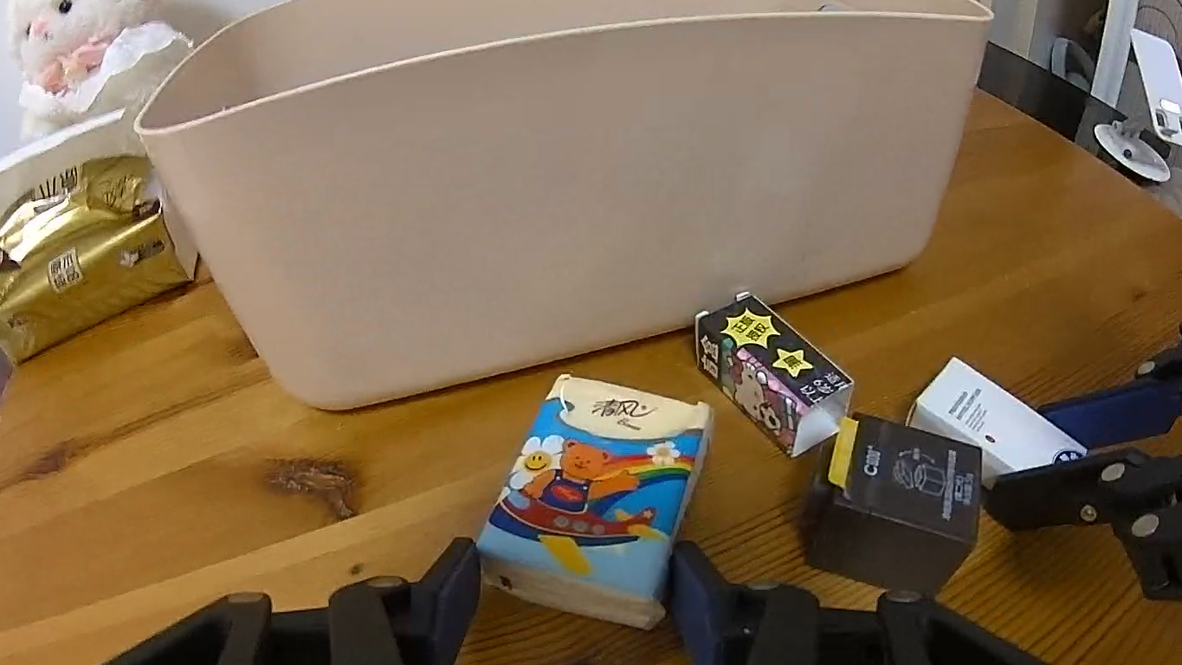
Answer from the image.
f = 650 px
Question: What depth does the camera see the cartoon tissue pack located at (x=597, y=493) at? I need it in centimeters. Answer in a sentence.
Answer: Along the camera's viewing axis, the cartoon tissue pack located at (x=597, y=493) is 16 cm out.

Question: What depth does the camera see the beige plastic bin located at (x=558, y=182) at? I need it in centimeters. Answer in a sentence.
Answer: Along the camera's viewing axis, the beige plastic bin located at (x=558, y=182) is 16 cm out.

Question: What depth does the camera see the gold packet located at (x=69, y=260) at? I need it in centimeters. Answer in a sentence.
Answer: Along the camera's viewing axis, the gold packet located at (x=69, y=260) is 25 cm out.

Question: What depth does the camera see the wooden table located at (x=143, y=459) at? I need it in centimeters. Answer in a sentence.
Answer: Along the camera's viewing axis, the wooden table located at (x=143, y=459) is 22 cm out.

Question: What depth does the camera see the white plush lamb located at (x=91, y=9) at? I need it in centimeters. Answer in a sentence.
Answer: Along the camera's viewing axis, the white plush lamb located at (x=91, y=9) is 26 cm out.

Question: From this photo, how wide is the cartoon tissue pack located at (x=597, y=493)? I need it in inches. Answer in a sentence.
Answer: A gripper closing on the cartoon tissue pack located at (x=597, y=493) needs an opening of about 2 in.

